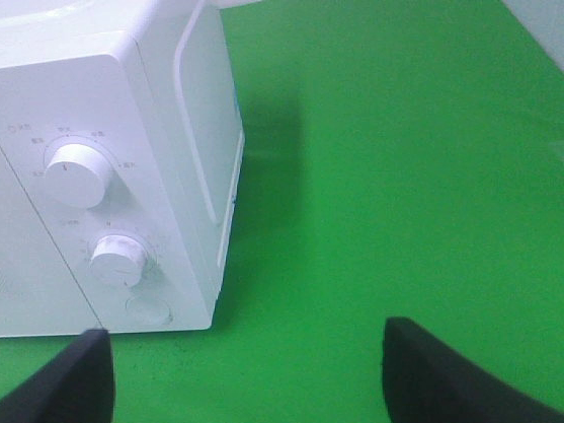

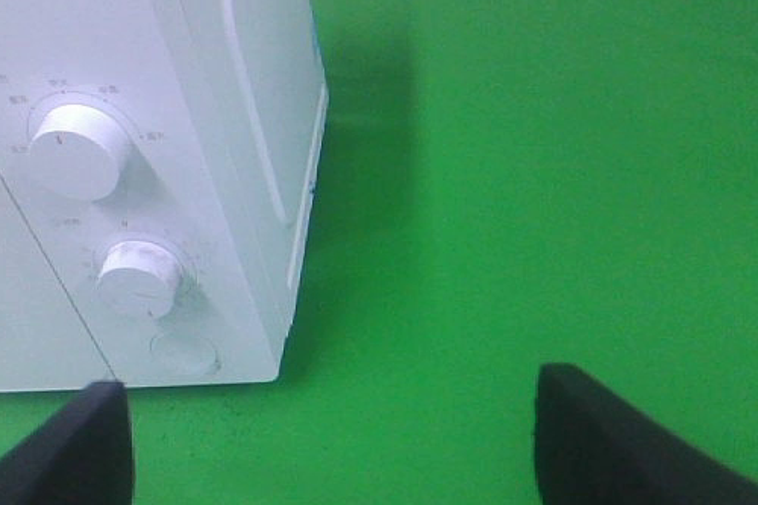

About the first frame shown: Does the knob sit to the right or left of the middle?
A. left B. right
A
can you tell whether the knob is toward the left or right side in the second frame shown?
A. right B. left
B
